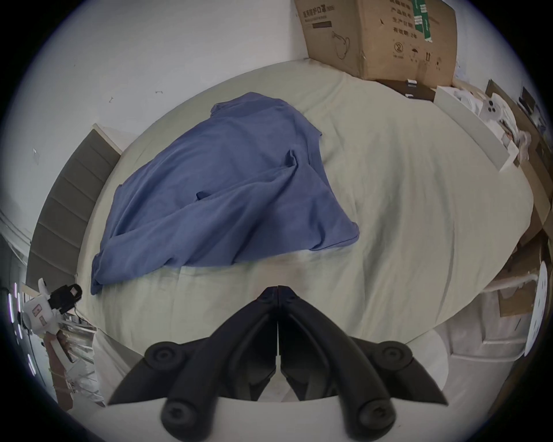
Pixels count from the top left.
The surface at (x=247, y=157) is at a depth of 26 centimetres.
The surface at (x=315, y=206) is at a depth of 18 centimetres.
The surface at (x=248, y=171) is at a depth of 24 centimetres.
